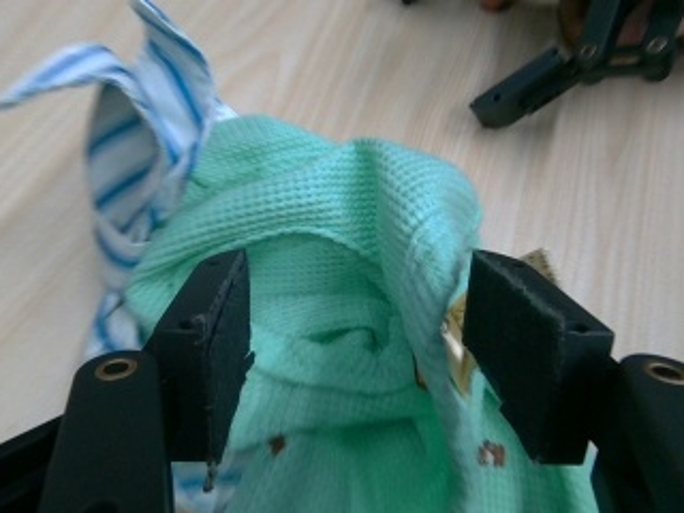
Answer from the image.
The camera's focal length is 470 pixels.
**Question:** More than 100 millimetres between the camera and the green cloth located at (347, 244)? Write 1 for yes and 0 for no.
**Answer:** 1

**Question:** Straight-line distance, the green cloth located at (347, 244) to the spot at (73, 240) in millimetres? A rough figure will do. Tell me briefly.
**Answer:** About 103 millimetres, straight-line.

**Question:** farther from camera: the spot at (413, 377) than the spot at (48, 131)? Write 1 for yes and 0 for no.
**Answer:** 0

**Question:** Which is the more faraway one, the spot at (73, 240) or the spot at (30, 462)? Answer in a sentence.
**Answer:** The spot at (73, 240) is farther.

